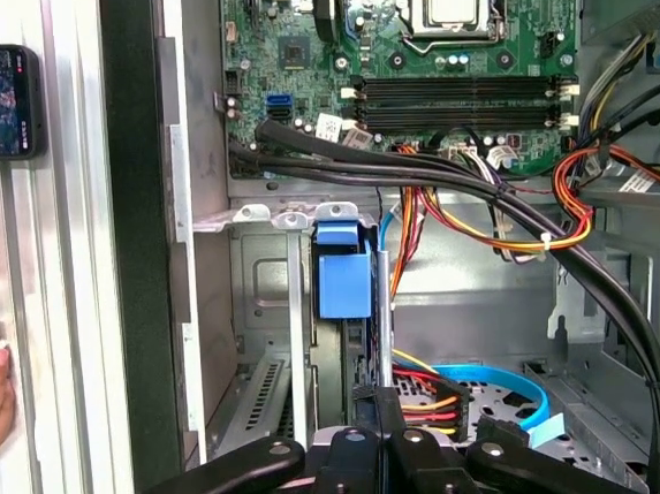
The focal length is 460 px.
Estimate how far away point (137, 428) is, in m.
0.175
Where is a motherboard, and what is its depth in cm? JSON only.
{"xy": [366, 46], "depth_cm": 31.7}
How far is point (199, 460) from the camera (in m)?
0.187
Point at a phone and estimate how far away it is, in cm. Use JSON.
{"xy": [10, 111], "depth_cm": 32.2}
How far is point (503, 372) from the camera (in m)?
0.225
